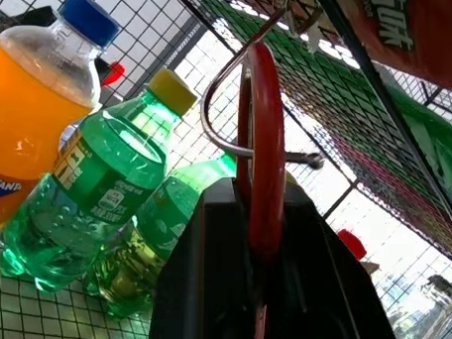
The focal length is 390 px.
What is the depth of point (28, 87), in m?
0.193
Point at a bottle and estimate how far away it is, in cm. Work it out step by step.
Pixel: (109, 169)
Edges: (28, 272), (179, 78)
Size in pixels = √((179 - 28)² + (272 - 78)²) = 246 px
Actual size ≈ 15.1 cm
Depth = focal length × actual size / size in pixels = 390 × 15.1 / 246 = 23.9 cm
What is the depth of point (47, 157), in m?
0.213
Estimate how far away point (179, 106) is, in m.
0.243
